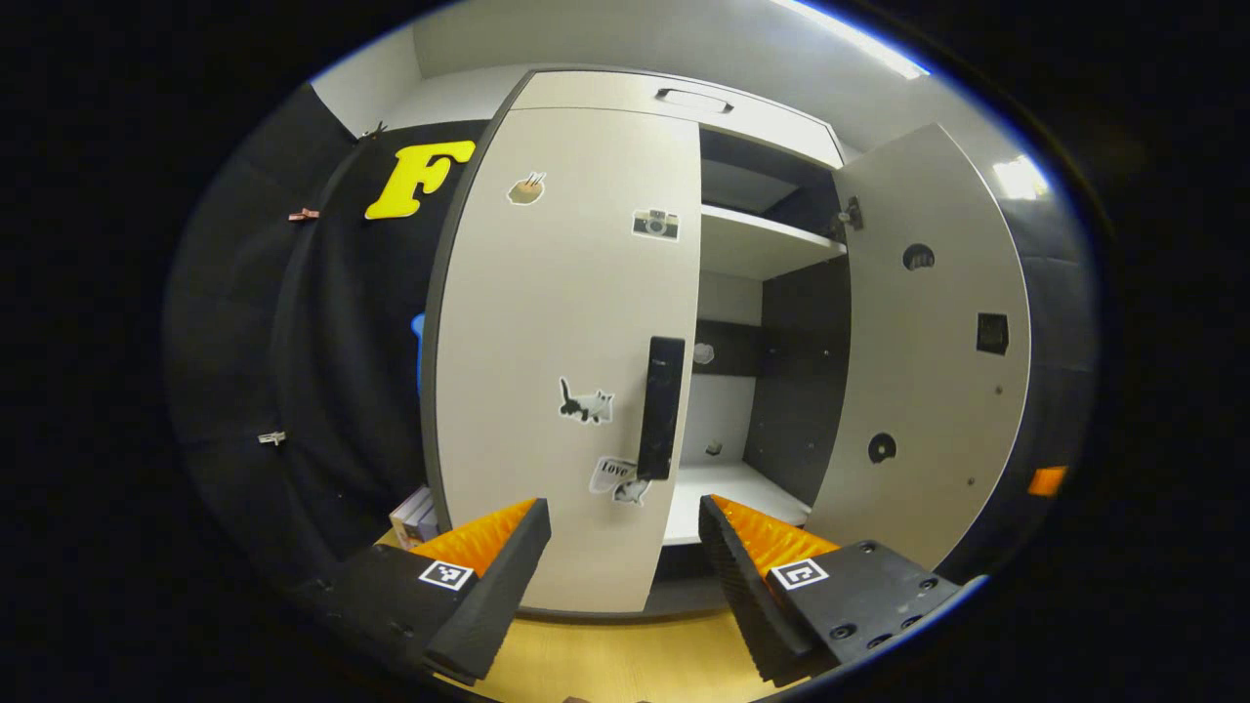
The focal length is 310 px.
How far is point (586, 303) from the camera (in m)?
0.285
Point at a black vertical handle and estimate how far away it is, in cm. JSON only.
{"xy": [666, 359], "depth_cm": 25.6}
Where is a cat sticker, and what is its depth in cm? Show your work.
Position in the image: (588, 408)
Edge pixels: (562, 396), (612, 413)
Span in pixels = √((612 − 562)² + (413 − 396)²) = 53 px
True span ≈ 5.1 cm
Depth = focal length × true span / span in pixels = 310 × 5.1 / 53 = 29.8 cm
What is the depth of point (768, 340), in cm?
56.6
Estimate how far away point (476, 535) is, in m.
0.096
